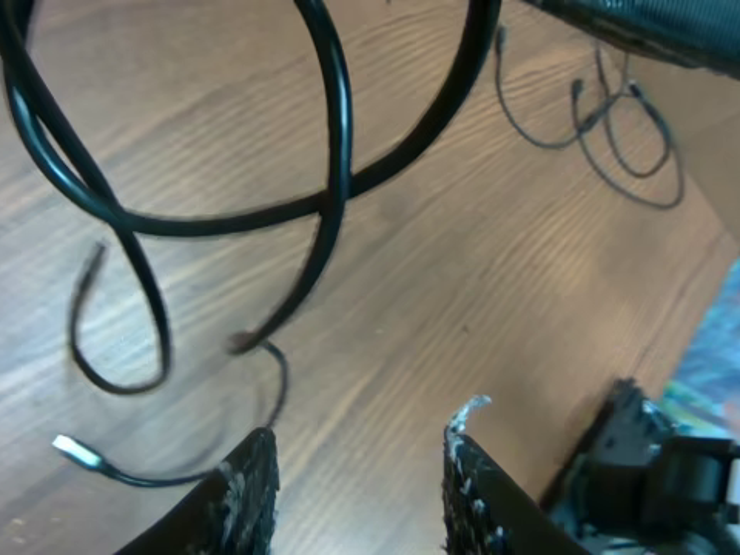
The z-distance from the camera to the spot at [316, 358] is 42 centimetres.
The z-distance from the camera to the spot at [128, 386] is 35 centimetres.
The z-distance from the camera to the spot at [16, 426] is 31 centimetres.
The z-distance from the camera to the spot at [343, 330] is 44 centimetres.
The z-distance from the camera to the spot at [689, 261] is 72 centimetres.
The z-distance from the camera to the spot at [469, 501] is 7 centimetres.
